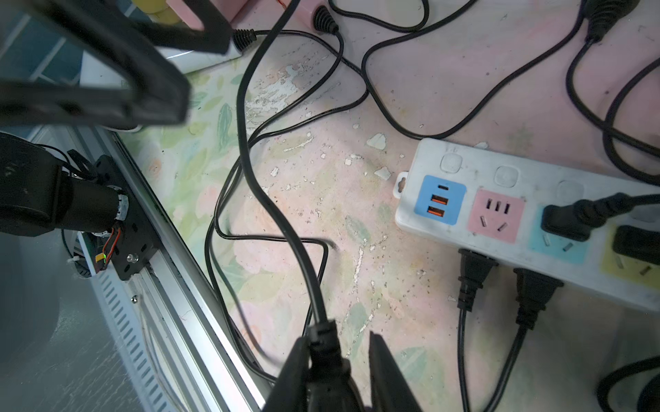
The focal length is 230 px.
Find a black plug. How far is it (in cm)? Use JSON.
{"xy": [537, 286], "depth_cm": 17.2}
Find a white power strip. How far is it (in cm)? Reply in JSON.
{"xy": [475, 196], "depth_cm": 18.8}
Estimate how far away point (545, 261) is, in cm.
16.8
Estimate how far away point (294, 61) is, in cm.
30.7
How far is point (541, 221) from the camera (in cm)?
17.3
